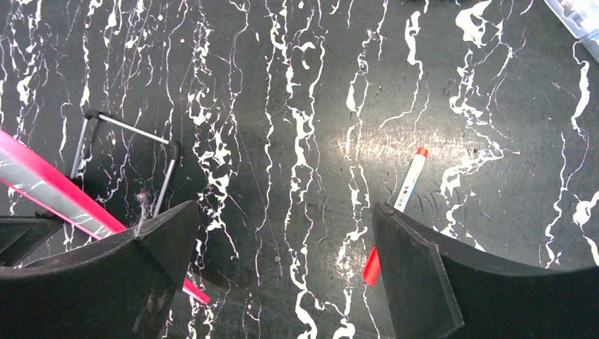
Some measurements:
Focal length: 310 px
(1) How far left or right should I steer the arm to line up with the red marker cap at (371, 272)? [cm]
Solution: Right 7.8cm.
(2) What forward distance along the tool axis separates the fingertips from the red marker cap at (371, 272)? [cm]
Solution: Approx. 3.4cm.
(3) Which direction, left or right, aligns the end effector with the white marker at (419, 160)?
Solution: Right.
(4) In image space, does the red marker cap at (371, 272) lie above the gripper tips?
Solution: No.
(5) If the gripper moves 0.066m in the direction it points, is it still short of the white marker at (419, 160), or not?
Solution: Yes.
